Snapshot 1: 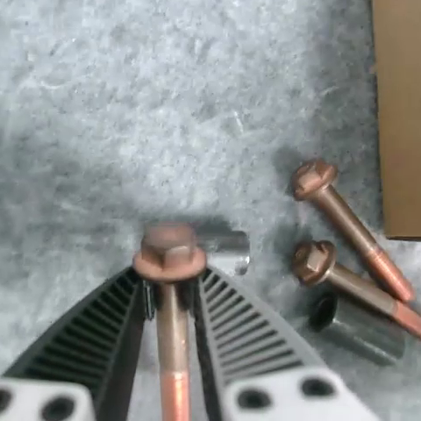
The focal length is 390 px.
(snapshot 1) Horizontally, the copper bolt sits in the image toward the right.
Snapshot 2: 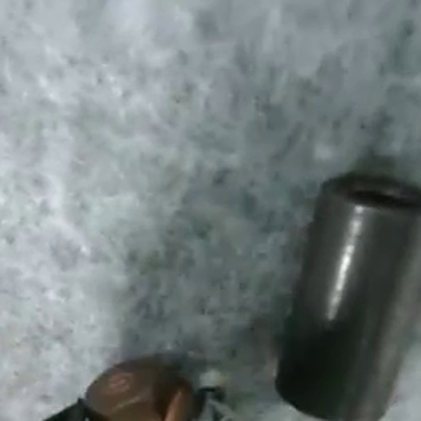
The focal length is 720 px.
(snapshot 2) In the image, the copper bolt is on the left.
